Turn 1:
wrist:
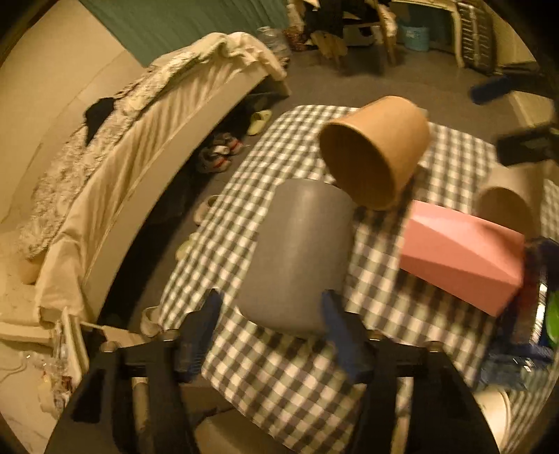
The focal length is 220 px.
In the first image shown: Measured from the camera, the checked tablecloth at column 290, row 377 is 0.147 m away.
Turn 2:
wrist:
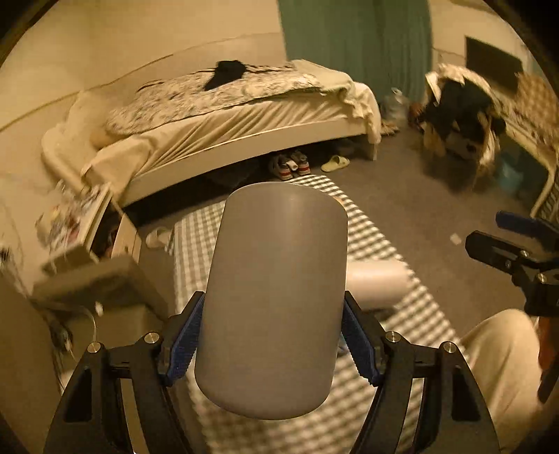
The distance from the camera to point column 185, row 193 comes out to 1.483 m.
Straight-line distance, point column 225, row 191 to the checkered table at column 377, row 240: 1.222 m.
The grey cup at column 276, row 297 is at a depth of 0.083 m.
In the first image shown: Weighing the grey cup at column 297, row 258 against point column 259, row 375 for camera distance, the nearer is the grey cup at column 297, row 258.
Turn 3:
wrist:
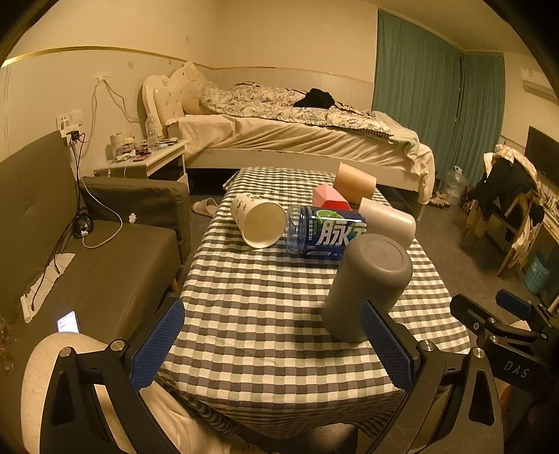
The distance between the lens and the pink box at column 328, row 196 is 0.335 m.
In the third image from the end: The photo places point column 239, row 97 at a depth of 0.983 m.
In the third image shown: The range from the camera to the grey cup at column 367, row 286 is 0.155 m.
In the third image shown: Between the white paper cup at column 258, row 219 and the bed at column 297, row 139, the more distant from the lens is the bed.
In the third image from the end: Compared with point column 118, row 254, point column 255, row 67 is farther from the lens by 0.164 m.
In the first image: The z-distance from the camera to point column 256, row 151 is 0.285 m.
